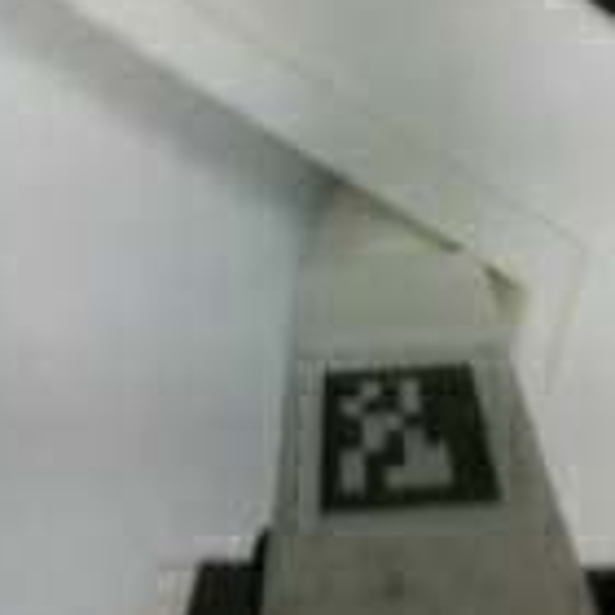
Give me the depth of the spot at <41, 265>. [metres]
~0.150 m
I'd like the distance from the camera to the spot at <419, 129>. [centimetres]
~11.3 cm
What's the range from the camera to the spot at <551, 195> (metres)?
~0.114 m
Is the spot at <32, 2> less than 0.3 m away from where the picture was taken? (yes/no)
yes
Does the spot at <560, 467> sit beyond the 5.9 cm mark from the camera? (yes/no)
yes
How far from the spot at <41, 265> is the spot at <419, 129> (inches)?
~3.2 in
